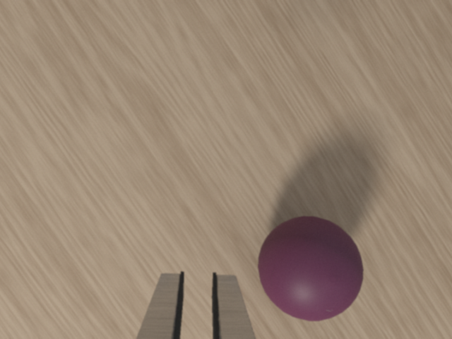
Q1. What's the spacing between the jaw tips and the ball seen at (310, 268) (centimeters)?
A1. 8.7 centimeters

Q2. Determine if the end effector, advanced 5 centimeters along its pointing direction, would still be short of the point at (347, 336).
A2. yes

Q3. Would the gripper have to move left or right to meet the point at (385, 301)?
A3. right

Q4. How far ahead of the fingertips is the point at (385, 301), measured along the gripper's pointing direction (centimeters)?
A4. 11.1 centimeters

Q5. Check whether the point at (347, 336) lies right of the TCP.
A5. yes

